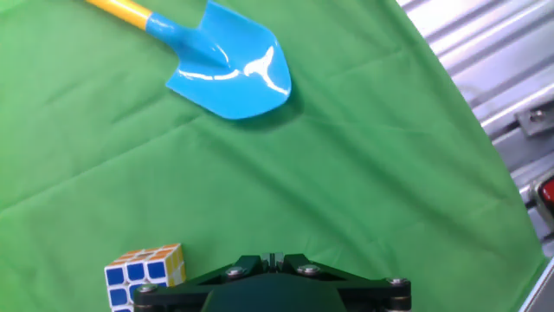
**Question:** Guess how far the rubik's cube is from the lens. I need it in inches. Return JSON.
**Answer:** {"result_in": 13.4}

